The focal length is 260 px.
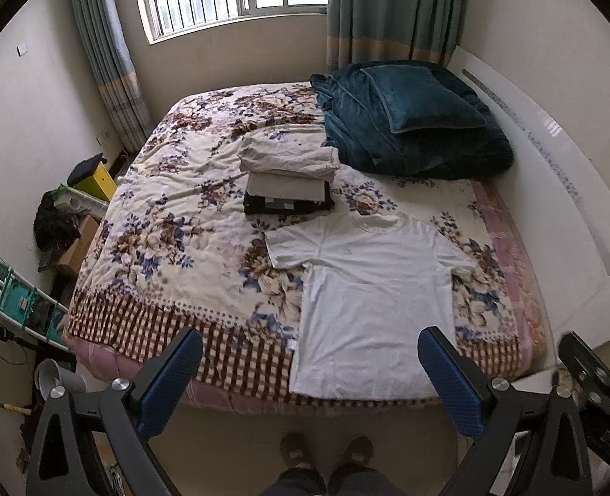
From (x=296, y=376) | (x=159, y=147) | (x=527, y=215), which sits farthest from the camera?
(x=159, y=147)

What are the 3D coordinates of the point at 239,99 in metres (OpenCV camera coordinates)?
(-0.400, -0.898, 1.355)

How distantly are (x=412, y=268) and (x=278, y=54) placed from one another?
1.668 metres

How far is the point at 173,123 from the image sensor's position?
4.204 ft

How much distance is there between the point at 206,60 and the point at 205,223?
147.3 centimetres

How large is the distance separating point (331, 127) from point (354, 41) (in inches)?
31.65

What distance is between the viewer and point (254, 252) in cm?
78.6

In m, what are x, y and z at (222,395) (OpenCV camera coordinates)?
(-0.214, 0.383, 0.575)

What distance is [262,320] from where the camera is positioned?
66.8 cm

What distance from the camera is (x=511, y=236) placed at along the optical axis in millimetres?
796

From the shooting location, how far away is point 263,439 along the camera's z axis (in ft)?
2.697

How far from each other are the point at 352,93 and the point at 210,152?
715mm

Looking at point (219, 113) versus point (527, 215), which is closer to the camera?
point (527, 215)

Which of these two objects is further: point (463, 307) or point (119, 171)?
point (119, 171)

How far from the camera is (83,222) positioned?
1.191m

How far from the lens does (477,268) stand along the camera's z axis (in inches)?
28.74

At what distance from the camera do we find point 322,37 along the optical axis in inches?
52.78

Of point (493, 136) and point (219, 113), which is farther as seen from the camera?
point (219, 113)

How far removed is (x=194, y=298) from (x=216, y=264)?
0.127 meters

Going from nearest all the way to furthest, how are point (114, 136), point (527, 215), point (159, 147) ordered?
1. point (527, 215)
2. point (159, 147)
3. point (114, 136)

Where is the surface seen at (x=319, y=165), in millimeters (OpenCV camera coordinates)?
(46, -254, 777)

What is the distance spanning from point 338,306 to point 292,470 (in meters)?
0.666

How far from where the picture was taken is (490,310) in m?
0.650
